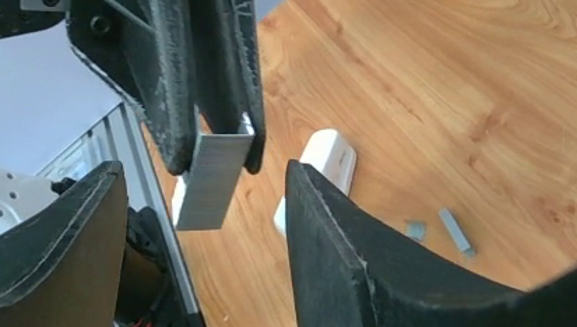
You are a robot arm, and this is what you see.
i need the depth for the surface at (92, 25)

18.1 centimetres.

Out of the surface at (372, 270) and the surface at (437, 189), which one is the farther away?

The surface at (437, 189).

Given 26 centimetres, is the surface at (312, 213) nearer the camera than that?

Yep.

